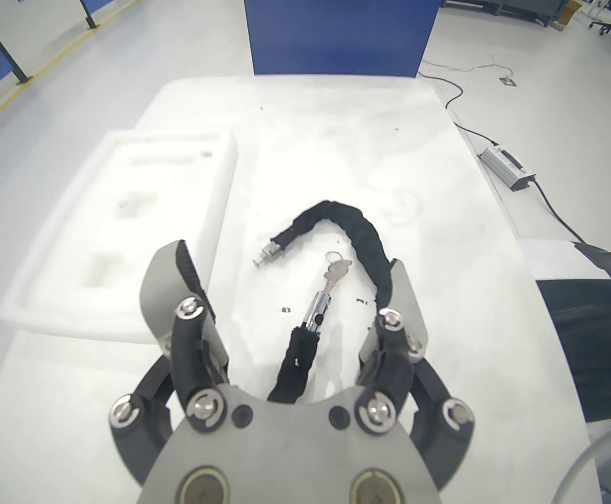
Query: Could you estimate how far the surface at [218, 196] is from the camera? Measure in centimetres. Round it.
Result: 29
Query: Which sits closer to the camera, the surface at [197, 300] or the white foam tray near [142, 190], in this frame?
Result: surface at [197, 300]
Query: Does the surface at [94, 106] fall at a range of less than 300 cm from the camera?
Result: Yes.
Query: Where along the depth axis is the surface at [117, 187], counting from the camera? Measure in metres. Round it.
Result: 0.29
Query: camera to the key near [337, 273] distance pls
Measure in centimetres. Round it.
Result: 26
